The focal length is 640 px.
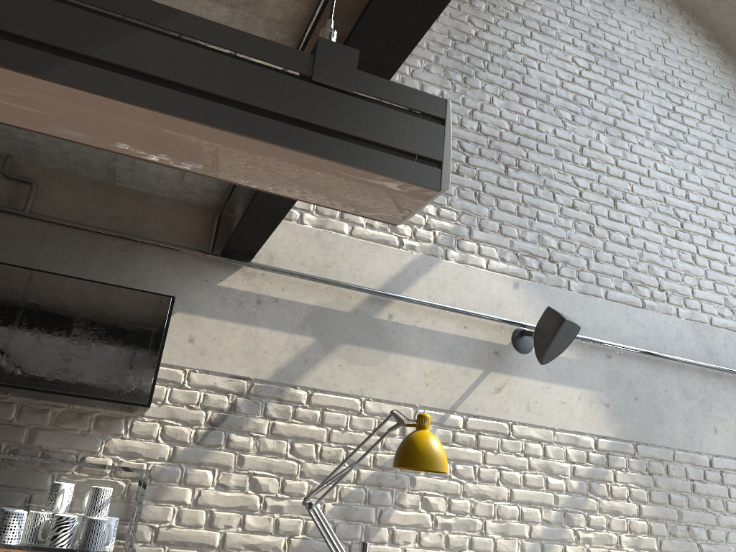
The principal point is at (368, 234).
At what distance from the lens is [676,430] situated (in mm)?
3647

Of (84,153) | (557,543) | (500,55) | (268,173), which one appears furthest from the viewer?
(500,55)

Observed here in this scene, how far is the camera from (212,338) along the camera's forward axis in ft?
9.31

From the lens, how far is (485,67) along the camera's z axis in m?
3.98

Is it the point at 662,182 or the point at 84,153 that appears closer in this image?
the point at 84,153

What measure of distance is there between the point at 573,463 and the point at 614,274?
116 centimetres

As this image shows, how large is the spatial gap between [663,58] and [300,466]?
3.87m

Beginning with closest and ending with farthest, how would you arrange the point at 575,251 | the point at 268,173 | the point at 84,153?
the point at 268,173
the point at 84,153
the point at 575,251

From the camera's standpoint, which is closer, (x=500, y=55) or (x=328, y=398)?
(x=328, y=398)

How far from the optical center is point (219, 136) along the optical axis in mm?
633

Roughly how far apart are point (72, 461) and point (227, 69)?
206 centimetres

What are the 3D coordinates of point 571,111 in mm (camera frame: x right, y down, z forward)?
(1325, -806, 4150)

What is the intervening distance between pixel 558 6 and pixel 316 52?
4222mm

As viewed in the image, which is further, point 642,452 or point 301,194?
point 642,452

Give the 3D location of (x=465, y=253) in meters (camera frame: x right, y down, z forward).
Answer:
(0.54, 0.10, 3.49)

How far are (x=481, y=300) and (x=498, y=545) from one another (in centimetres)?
120

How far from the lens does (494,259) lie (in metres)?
3.55

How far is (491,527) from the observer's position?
3.05 metres

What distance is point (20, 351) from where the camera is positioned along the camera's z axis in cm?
221

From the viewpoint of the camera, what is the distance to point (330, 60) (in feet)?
2.26

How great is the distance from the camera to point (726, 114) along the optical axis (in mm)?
4759

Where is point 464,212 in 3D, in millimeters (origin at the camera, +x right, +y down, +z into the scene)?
(542, -125, 3568)

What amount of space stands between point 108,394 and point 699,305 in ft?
11.5
